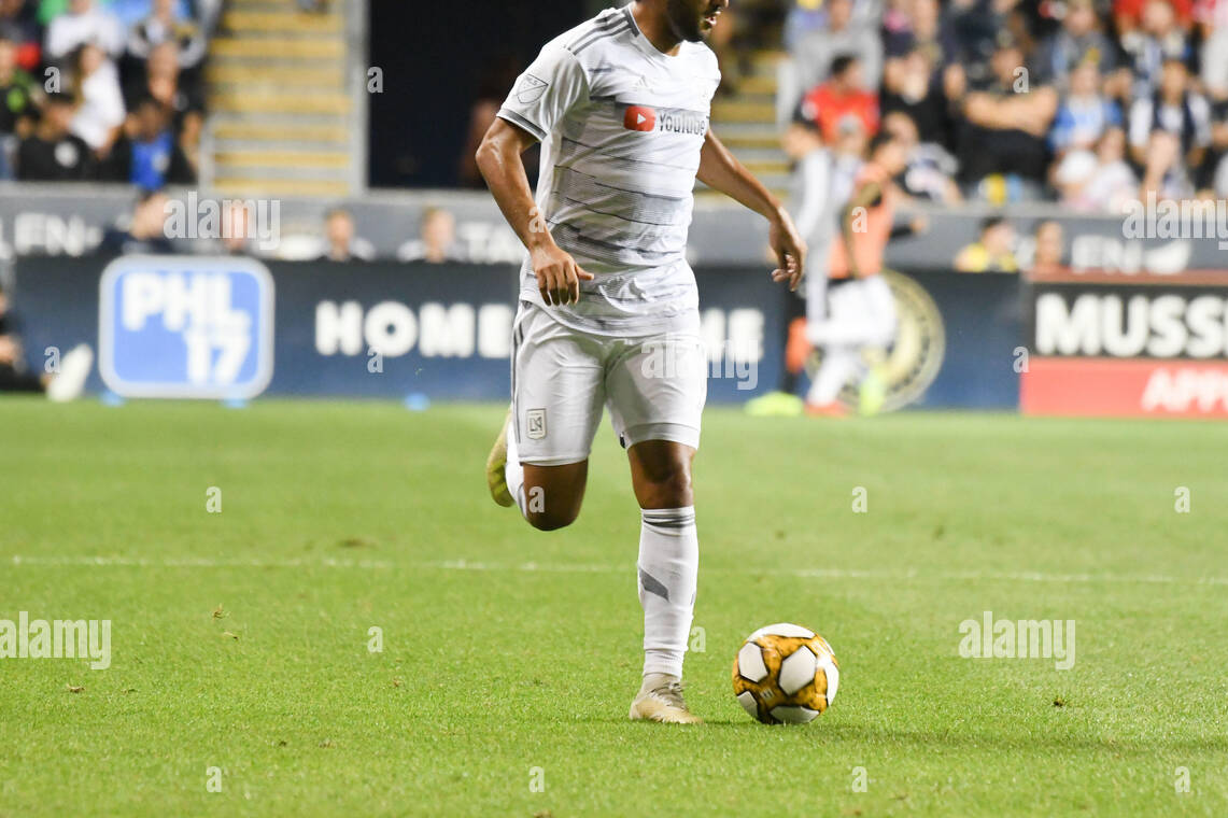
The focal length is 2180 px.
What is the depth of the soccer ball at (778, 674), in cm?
569.1
